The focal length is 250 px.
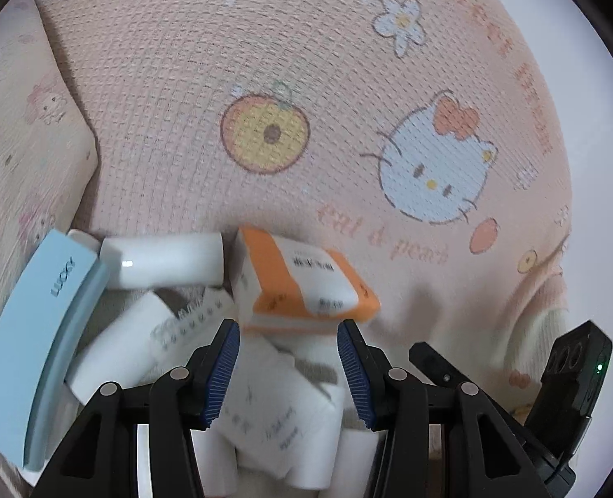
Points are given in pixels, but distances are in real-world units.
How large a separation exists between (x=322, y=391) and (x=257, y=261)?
0.386ft

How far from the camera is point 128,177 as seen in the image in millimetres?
160

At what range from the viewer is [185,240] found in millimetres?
174

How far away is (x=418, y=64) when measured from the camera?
15.5 centimetres

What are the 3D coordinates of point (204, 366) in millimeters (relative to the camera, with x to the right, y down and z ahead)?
(-35, 41, 76)

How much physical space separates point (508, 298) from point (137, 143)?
25.51 inches

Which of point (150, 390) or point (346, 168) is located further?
point (346, 168)

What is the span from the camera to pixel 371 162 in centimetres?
21.2

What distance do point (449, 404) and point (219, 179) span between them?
0.20 m

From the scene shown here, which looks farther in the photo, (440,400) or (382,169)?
(382,169)

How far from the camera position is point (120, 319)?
136 mm

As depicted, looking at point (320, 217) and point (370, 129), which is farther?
point (320, 217)

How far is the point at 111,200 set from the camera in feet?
0.54

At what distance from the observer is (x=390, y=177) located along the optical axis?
0.750 feet

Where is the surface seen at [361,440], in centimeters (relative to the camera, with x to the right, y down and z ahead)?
(5.4, 17.6, 18.1)

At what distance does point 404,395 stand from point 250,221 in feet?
0.59

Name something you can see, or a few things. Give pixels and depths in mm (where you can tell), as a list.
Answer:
- orange-and-white box (301, 275): 173 mm
- pink printed bedcover (338, 88): 163 mm
- light-blue box marked LUCKY (37, 340)

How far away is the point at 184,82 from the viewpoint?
0.433 ft
